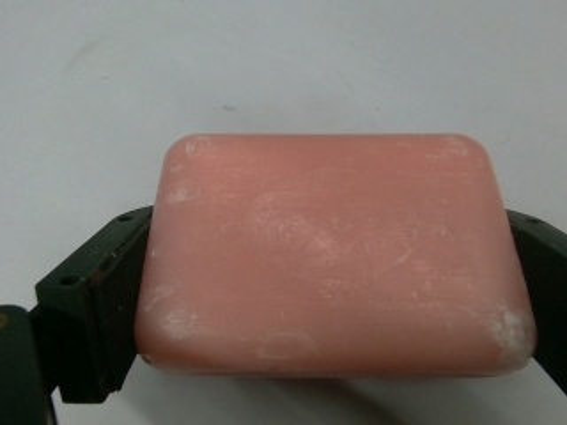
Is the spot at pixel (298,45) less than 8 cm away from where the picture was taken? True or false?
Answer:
false
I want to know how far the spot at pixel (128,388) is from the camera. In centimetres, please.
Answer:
~10.5 cm
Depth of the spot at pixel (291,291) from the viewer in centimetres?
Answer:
~7.0 cm
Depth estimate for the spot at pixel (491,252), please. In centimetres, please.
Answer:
~7.3 cm
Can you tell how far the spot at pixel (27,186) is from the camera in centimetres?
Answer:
~13.5 cm
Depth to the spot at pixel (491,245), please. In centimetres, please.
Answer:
~7.3 cm
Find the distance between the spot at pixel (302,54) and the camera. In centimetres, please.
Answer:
~15.6 cm
